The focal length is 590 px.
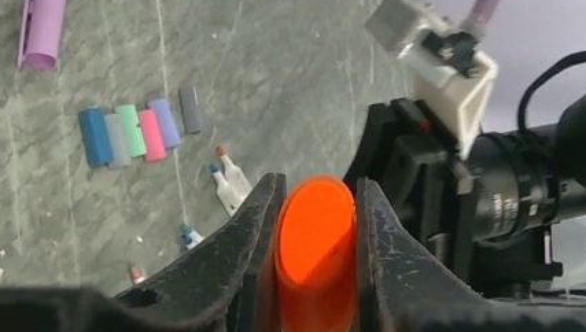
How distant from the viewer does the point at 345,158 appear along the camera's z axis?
0.550 metres

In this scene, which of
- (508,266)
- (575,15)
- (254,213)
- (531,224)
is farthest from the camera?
(575,15)

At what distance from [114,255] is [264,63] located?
0.634ft

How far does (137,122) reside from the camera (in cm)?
35.3

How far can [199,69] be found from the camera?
413 mm

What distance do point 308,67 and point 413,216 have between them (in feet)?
0.834

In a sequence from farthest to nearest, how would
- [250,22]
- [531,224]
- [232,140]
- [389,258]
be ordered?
[250,22] → [232,140] → [531,224] → [389,258]

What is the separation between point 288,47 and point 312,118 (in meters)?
0.064

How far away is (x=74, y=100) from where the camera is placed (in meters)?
0.336

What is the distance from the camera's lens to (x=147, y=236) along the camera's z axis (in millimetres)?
367

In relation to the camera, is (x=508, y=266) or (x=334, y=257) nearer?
(x=334, y=257)

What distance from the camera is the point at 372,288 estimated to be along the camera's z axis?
0.080 meters

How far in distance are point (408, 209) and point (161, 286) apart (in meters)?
0.220

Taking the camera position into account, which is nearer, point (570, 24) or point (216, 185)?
point (216, 185)

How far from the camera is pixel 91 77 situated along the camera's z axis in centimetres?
34.5

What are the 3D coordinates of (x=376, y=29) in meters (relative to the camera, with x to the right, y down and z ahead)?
(0.041, -0.066, 0.282)

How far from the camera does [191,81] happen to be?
1.334 feet

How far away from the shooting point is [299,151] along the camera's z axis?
19.44 inches

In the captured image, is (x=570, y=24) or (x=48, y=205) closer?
(x=48, y=205)

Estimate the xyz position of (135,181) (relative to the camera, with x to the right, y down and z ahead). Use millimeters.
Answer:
(-92, 9, 363)

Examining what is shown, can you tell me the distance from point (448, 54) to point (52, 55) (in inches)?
7.64

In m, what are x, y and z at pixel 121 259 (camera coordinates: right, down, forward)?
(-0.096, 0.052, 0.351)
